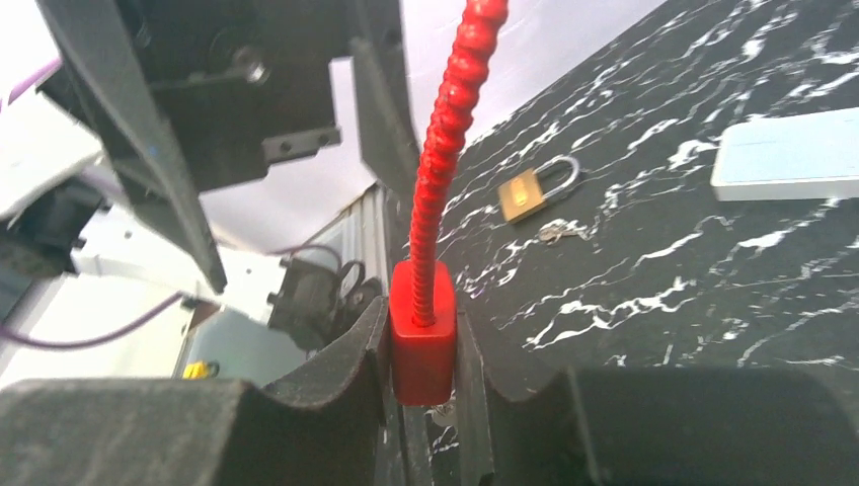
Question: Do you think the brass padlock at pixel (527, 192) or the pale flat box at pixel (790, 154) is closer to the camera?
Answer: Going with the pale flat box.

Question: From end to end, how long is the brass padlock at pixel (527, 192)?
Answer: Maybe 10.2 centimetres.

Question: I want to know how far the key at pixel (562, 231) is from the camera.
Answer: I'd estimate 47.6 centimetres.

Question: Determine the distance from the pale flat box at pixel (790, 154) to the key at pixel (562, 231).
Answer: approx 20.2 centimetres

